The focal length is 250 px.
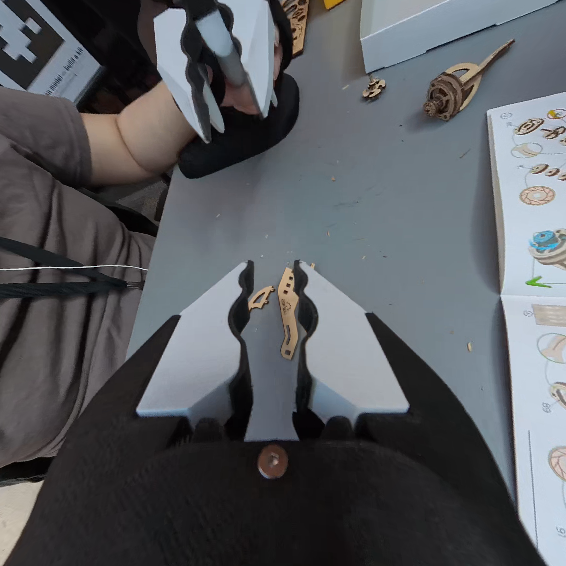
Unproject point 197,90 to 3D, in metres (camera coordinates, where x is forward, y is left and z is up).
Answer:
(0.146, 0.050, 0.111)

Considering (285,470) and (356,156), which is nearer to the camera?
(285,470)

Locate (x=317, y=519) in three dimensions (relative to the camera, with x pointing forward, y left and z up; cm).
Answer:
(4.3, -0.6, -4.0)

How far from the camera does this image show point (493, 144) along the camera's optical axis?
0.187m

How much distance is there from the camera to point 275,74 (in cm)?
22.0

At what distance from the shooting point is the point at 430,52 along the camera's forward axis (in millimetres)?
254

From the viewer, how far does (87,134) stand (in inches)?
14.19

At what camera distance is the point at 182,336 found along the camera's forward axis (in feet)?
0.275

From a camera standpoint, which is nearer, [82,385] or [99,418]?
[99,418]

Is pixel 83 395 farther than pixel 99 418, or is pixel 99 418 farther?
pixel 83 395

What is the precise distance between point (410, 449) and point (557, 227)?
163 millimetres

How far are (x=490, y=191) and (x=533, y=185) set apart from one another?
24 mm

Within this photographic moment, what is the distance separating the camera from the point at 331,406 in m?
0.068

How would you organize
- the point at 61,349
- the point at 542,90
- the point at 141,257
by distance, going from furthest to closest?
the point at 141,257
the point at 61,349
the point at 542,90

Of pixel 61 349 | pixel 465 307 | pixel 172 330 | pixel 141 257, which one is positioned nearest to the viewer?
pixel 172 330

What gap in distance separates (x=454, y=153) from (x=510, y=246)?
9.5cm

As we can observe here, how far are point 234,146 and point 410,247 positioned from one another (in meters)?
0.243

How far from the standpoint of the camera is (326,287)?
109 mm

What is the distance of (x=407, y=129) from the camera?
23.1 centimetres

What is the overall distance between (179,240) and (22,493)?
1.928 metres

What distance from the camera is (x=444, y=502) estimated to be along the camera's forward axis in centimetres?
4.5

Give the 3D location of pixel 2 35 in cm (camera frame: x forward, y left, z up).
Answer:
(51.0, 57.8, 50.8)

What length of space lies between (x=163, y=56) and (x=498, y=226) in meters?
0.235
